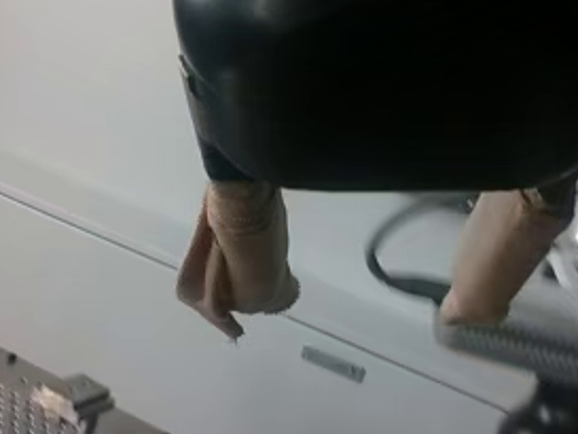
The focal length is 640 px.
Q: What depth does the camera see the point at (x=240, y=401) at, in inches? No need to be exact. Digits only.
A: 45
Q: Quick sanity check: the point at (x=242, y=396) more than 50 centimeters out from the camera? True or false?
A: True.
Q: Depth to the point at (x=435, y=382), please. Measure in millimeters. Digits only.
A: 999
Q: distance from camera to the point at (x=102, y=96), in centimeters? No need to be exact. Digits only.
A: 144
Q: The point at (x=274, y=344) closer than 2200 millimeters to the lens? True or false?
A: True.
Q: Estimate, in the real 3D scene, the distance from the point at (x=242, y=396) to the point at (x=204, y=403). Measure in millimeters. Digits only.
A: 81
